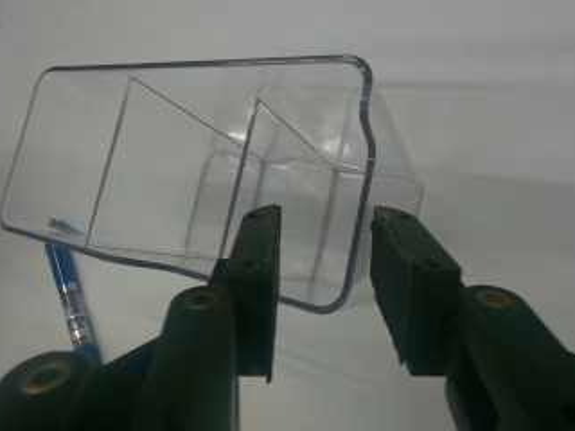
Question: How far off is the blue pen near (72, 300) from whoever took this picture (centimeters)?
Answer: 25.4 centimeters

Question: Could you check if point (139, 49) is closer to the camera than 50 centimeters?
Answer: yes

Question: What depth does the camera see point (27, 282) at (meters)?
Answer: 0.289 meters

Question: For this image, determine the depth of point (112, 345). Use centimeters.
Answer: 24.2 centimeters

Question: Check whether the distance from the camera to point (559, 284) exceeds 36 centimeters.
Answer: no

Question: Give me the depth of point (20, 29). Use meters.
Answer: 0.362 meters

